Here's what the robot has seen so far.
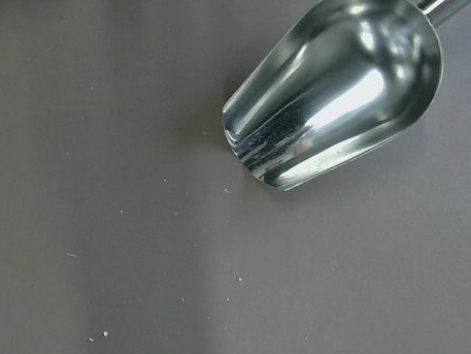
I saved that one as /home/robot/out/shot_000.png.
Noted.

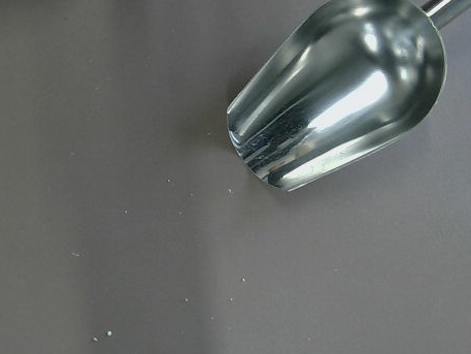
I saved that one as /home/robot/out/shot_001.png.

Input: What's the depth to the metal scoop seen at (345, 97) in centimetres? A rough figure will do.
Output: About 30 centimeters.
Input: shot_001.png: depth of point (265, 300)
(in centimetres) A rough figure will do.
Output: About 34 centimeters.
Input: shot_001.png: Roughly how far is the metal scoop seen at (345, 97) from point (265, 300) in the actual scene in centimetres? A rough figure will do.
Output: About 15 centimeters.
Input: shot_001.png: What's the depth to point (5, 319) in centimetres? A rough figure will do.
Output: About 35 centimeters.
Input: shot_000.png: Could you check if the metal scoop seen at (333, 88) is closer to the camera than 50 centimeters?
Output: Yes.
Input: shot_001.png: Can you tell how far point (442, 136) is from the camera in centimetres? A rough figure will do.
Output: About 32 centimeters.
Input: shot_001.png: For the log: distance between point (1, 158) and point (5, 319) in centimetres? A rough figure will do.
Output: About 11 centimeters.
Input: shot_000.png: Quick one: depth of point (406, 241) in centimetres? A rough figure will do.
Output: About 33 centimeters.
